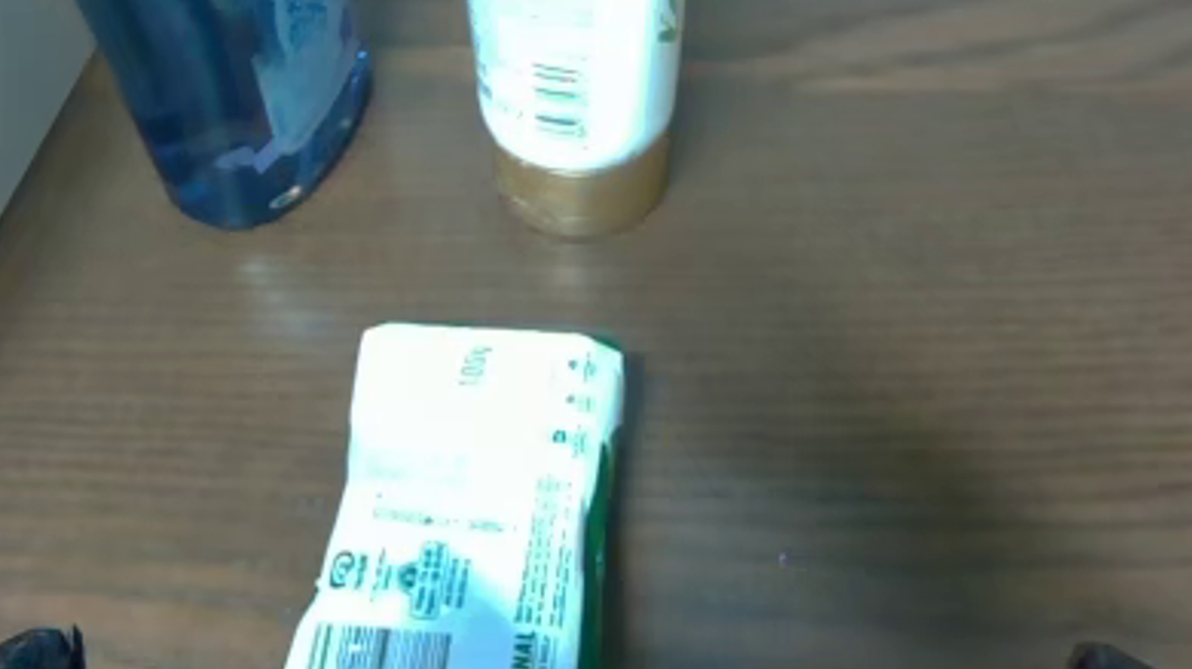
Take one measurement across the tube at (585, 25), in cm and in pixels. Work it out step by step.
True size ~ 4.6 cm
Edge pixels: (472, 25), (680, 25)
Apparent size = 680 - 472 = 208 px
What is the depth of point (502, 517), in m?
0.19
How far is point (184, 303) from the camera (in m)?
0.26
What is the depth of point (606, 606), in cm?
20.6
